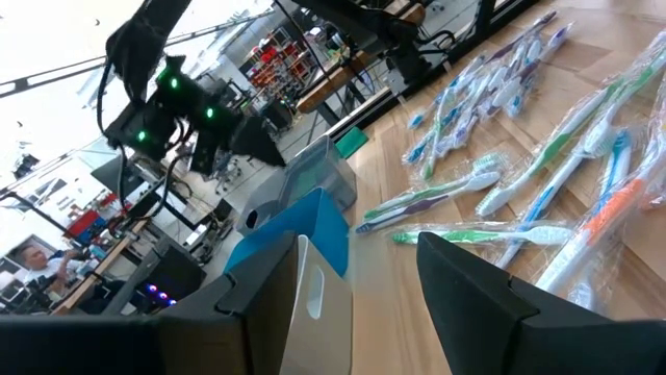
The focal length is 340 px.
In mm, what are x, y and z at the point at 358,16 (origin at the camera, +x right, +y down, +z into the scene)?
(42, -321, 617)

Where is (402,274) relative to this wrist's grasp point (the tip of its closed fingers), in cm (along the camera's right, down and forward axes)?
(5.0, 5.7, 19.7)

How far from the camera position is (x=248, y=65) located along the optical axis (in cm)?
362.9

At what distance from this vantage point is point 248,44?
363.1 centimetres

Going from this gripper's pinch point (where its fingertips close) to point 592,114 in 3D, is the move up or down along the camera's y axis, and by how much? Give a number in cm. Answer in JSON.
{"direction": "up", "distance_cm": 8.6}

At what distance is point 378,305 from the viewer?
0.30 metres

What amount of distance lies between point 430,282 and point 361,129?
0.60 meters

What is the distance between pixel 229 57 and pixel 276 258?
4.05 meters

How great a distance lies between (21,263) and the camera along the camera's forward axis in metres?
2.82

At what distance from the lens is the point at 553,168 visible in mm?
277

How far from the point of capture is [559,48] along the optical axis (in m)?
0.39

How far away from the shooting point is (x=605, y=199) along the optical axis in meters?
0.22

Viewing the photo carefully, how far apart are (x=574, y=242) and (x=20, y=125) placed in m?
4.68

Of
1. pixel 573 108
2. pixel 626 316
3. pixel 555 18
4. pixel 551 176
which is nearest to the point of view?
pixel 626 316

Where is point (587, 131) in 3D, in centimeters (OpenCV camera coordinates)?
(21.1, -4.9, 27.9)

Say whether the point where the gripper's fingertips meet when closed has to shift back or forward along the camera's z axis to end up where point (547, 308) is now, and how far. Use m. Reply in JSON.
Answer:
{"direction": "back", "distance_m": 0.049}

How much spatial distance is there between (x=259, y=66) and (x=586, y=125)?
12.123 feet

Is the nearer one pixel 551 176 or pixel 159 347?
pixel 159 347

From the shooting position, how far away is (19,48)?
10.575 ft

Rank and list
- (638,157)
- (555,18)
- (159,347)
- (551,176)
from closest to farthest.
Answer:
(159,347) < (638,157) < (551,176) < (555,18)

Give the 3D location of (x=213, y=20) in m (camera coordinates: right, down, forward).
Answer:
(-1.319, -1.846, 3.625)

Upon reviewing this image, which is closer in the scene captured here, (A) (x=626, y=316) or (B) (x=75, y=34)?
(A) (x=626, y=316)

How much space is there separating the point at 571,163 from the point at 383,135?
0.32 metres

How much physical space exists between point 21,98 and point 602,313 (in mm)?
4771

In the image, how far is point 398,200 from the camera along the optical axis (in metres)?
0.39

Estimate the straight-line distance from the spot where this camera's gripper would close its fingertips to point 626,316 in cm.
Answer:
16.4

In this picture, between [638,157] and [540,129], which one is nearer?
[638,157]
